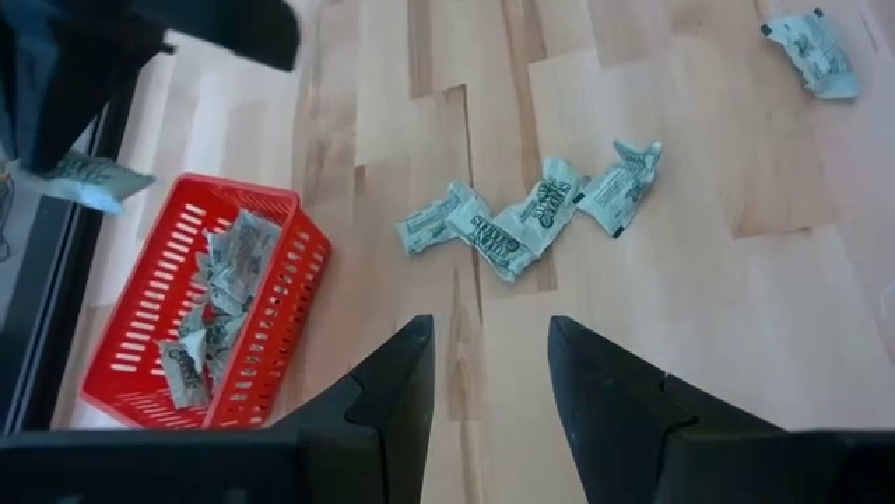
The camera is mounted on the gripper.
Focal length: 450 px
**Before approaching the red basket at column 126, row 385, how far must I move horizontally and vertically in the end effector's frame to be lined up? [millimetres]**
left 218mm / down 120mm

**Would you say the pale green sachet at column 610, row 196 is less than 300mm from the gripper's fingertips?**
yes

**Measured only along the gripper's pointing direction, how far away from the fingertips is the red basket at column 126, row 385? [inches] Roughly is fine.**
6in

